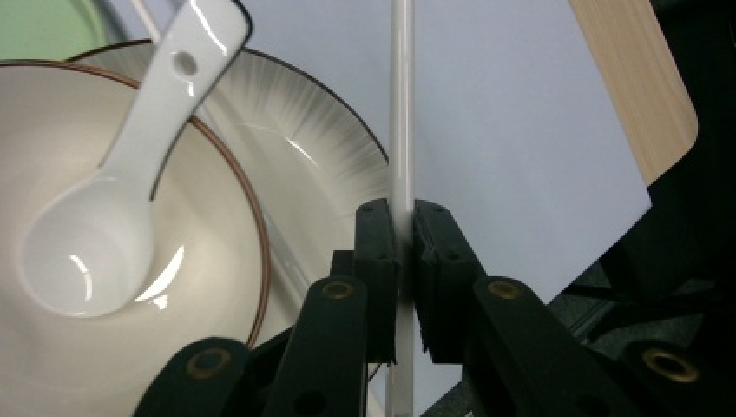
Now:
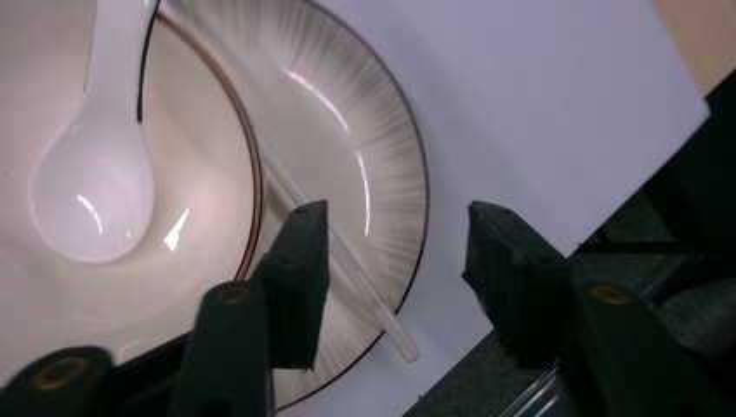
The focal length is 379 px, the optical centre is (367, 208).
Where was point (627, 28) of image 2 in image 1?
[591, 123]
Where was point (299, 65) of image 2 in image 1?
[300, 135]
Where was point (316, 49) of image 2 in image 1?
[320, 125]
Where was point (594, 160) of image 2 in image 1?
[554, 237]
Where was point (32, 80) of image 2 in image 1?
[42, 143]
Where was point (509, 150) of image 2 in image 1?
[483, 223]
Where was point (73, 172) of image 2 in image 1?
[70, 231]
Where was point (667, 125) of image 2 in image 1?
[616, 211]
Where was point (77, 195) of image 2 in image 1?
[70, 255]
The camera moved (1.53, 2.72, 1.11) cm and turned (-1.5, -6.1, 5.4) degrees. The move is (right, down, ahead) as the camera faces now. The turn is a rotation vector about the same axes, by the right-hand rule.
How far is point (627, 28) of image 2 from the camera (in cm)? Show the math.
Same point in image 1: (591, 123)
Lens distortion: small
Without the rotation = (591, 123) rotated by (1.5, 6.1, -5.4) degrees = (641, 82)
Disparity in y = 82 - 28 = 54 px
Pixels from centre = 82 - 208 = -126 px
Depth = (focal length · move down - pixels from centre · move ahead) / disparity = (379 · 2.72 - (-126) · 1.11) / 54 = (1030.88 - (-139.86)) / 54 = 1170.74 / 54 = 21.7 cm
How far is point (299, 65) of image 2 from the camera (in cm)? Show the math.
Same point in image 1: (300, 135)
Lens distortion: small
Without the rotation = (300, 135) rotated by (1.5, 6.1, -5.4) degrees = (334, 130)
Disparity in y = 130 - 65 = 65 px
Pixels from centre = 130 - 208 = -78 px
Depth = (focal length · move down - pixels from centre · move ahead) / disparity = (379 · 2.72 - (-78) · 1.11) / 65 = (1030.88 - (-86.58)) / 65 = 1117.46 / 65 = 17.2 cm
